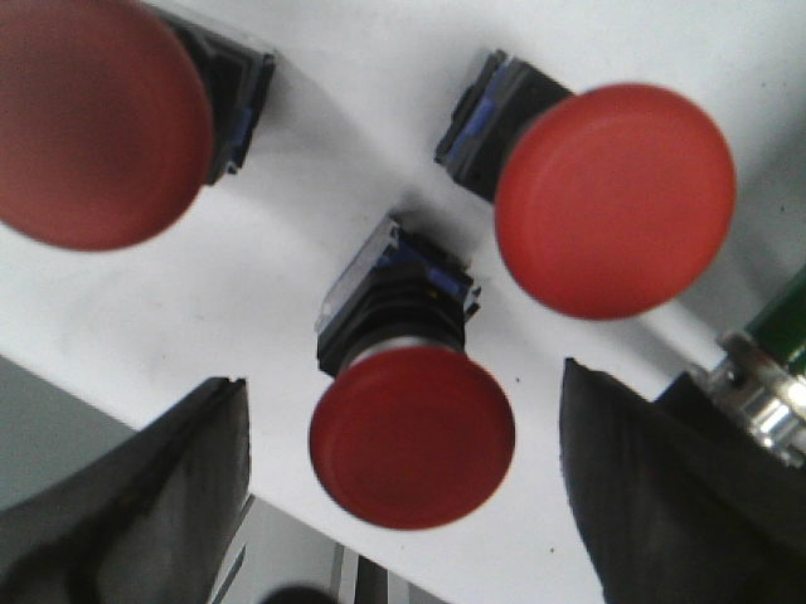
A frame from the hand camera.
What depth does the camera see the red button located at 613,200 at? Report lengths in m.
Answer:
around 0.10 metres
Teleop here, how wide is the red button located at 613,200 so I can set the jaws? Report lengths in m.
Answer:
around 0.04 metres
